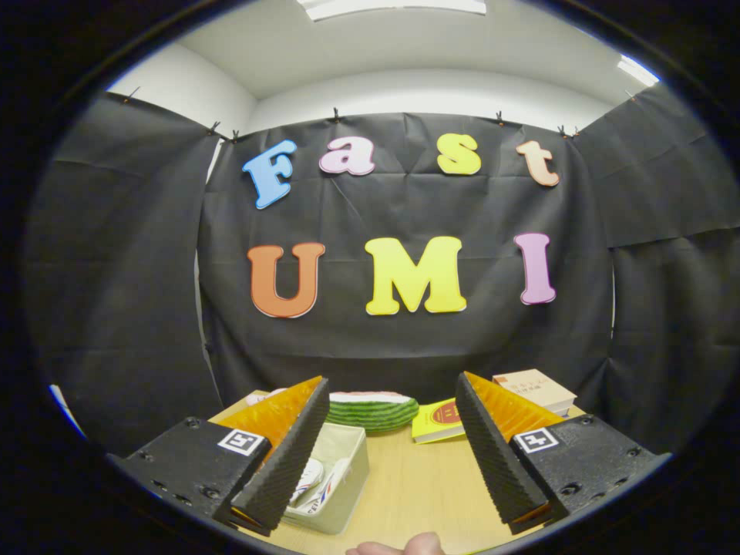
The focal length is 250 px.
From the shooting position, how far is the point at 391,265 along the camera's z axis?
0.93 meters

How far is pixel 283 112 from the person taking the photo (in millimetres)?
1236

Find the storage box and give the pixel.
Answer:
(338, 470)

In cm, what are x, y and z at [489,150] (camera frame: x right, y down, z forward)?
(53.1, -68.1, 93.0)

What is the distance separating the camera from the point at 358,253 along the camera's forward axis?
3.136ft

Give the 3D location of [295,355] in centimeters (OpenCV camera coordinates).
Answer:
(-29.3, 34.2, 90.7)

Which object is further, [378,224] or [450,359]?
[378,224]

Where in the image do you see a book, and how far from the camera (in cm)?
(537, 389), 52.4 cm

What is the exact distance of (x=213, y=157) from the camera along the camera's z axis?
43.98 inches

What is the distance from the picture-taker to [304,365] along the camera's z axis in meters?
0.90

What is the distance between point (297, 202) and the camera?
3.367ft

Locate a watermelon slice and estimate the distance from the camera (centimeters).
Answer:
(371,411), 56.3 centimeters

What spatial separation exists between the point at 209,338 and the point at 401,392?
2.916 ft

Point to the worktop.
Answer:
[415,486]

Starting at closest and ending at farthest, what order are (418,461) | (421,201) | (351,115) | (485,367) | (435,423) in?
(418,461) < (435,423) < (485,367) < (421,201) < (351,115)

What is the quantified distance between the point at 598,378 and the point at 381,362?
1.04 metres

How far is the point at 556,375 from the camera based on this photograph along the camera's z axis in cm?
77.8

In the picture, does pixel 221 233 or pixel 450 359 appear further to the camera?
pixel 221 233

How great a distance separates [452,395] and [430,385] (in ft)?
0.34

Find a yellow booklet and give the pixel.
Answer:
(437, 422)

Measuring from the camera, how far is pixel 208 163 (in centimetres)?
105.9

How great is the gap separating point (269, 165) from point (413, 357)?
1.20 m
